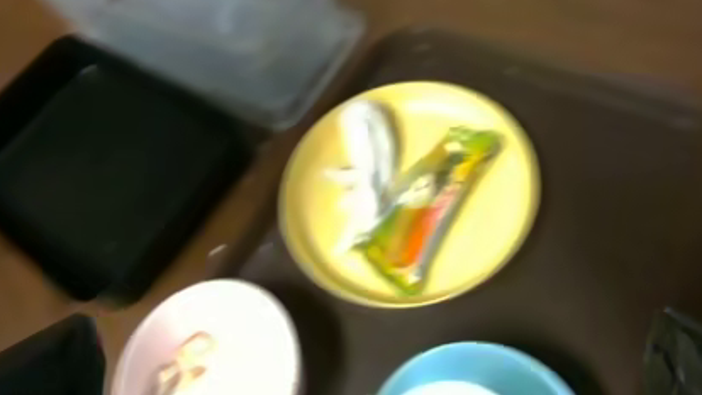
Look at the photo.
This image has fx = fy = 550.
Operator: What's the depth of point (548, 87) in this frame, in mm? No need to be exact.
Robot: 433 millimetres
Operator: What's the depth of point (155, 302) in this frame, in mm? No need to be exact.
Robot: 430 millimetres
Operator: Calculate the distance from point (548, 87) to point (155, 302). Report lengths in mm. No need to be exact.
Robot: 352 millimetres
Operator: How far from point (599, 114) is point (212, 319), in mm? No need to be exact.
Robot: 321 millimetres
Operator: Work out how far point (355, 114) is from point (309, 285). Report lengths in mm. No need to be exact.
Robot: 134 millimetres
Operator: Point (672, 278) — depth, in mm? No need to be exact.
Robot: 346 millimetres
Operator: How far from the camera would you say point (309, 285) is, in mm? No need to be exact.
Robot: 406 millimetres
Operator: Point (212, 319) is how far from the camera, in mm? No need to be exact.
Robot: 389 millimetres
